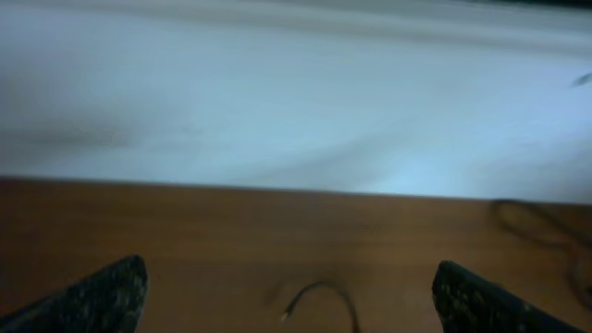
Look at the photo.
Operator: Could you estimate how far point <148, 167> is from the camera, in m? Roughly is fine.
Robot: I'd estimate 0.56 m.
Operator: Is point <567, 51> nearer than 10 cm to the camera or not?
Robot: no
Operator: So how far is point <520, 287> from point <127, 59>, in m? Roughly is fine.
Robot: Roughly 0.76 m.
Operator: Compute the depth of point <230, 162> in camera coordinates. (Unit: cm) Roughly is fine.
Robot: The camera is 55 cm from point <230, 162>.
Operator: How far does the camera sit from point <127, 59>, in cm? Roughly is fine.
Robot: Roughly 36 cm.
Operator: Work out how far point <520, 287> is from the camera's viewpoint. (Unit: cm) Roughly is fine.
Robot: Estimated at 57 cm.
